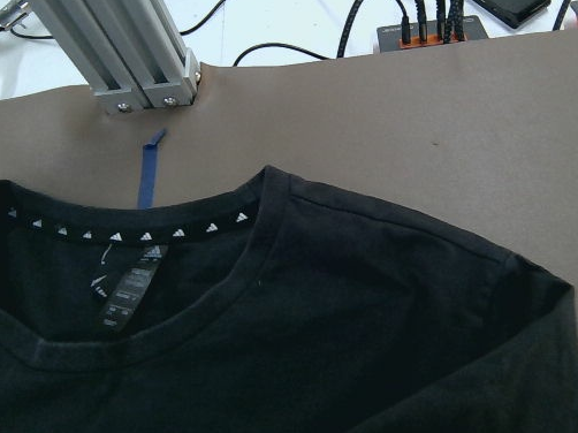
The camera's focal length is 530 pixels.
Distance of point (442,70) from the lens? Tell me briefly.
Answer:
Maybe 34.7 centimeters.
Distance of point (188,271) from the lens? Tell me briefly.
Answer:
Maybe 31.1 centimeters.
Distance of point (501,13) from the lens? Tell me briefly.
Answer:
Maybe 48.3 centimeters.
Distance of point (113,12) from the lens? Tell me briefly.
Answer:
Maybe 29.5 centimeters.
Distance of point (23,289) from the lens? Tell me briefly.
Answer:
Maybe 32.2 centimeters.
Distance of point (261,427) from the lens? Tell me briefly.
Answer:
Maybe 26.6 centimeters.
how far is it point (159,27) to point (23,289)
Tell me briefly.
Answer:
roughly 17.4 centimeters
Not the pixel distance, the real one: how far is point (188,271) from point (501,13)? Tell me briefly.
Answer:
About 38.0 centimeters apart.
